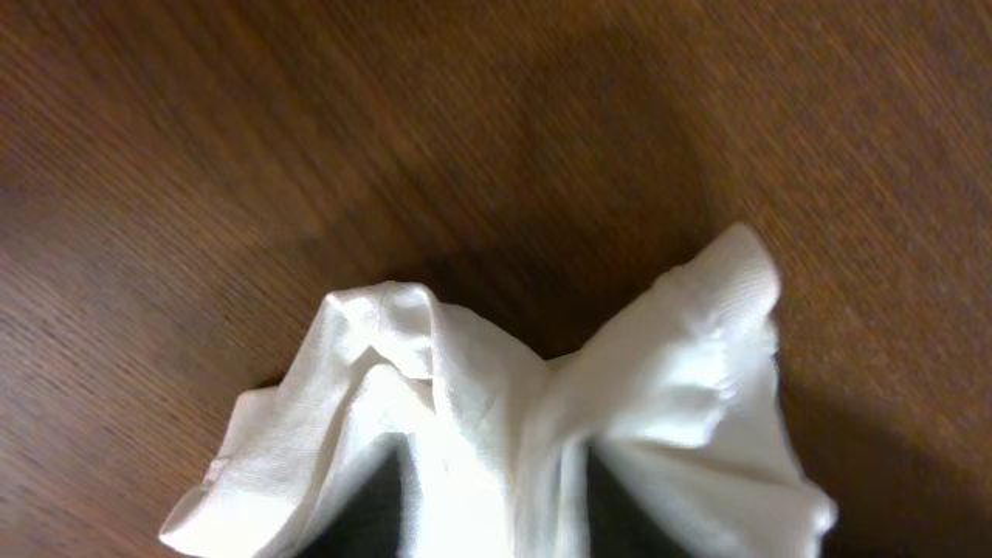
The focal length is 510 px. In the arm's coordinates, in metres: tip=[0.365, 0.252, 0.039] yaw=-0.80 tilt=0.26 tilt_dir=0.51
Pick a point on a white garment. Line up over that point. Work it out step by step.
White garment: at (408, 369)
Spot straight below the gripper: (489, 428)
Offset right in the image ≈ -0.019 m
Offset up in the image ≈ 0.007 m
Image right, in the arm's axes = (cos(yaw), sin(yaw)) = (cos(-0.80), sin(-0.80)) = (0.697, -0.717)
Image up, in the arm's axes = (-sin(yaw), cos(yaw)) = (0.717, 0.697)
Move = offset right × image right + offset up × image up = -0.019 × (0.697, -0.717) + 0.007 × (0.717, 0.697) = (-0.008, 0.019) m
Target = tip + move = (0.365, 0.252) + (-0.008, 0.019) = (0.357, 0.271) m
Length of the move = √((-0.008)² + 0.019²) = 0.021 m
Lined up before moving (within 0.02 m)? 0.021 ≥ 0.02, so no
